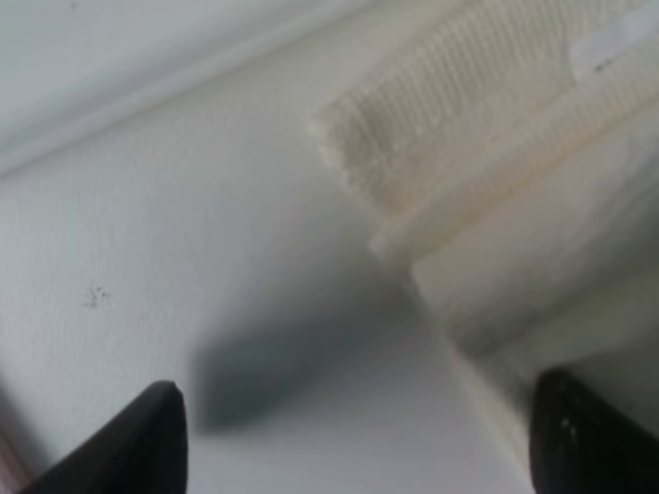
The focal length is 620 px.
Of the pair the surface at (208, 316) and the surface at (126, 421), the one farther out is the surface at (208, 316).
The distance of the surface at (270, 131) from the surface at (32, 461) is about 8 centimetres.
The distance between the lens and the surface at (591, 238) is 11 centimetres.
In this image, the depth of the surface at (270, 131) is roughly 10 centimetres.
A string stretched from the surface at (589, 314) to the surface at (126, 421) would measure 8 centimetres.
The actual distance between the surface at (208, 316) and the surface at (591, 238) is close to 7 centimetres.
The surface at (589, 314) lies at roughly 11 centimetres from the camera.
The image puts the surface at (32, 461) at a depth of 13 centimetres.
